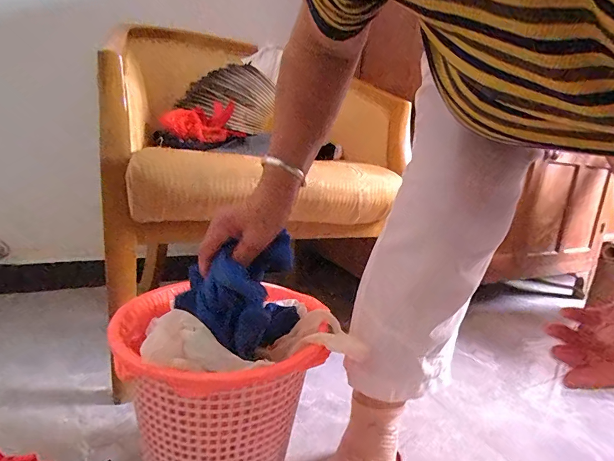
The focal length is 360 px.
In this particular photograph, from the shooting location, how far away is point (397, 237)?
387 millimetres

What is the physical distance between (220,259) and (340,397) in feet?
1.378

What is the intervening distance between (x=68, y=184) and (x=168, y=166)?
879mm

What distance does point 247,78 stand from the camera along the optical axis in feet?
3.350

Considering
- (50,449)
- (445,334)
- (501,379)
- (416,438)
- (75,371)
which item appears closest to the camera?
(445,334)

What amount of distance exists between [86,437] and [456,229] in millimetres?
599

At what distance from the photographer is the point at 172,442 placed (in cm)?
37.2

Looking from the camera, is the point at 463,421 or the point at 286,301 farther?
the point at 463,421

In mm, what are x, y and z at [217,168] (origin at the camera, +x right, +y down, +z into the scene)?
(-150, -105, 599)

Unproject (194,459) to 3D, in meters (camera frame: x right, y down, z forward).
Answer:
(-0.118, 0.240, 0.374)

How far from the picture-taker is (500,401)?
29.00 inches

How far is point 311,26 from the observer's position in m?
0.394

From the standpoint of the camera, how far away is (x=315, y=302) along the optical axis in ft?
1.568

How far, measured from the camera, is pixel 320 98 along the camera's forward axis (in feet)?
1.384

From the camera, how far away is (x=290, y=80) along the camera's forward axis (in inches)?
16.12

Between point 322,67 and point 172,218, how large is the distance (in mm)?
318

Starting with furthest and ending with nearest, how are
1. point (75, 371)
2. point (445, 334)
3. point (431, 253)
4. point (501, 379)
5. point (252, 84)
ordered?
point (252, 84), point (501, 379), point (75, 371), point (445, 334), point (431, 253)

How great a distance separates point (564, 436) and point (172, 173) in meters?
0.820

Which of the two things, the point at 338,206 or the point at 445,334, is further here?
the point at 338,206

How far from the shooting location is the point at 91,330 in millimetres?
791

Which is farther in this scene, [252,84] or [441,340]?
[252,84]

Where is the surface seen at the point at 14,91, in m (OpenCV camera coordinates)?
(-0.689, -0.328, 0.836)

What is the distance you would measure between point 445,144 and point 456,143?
0.043 ft
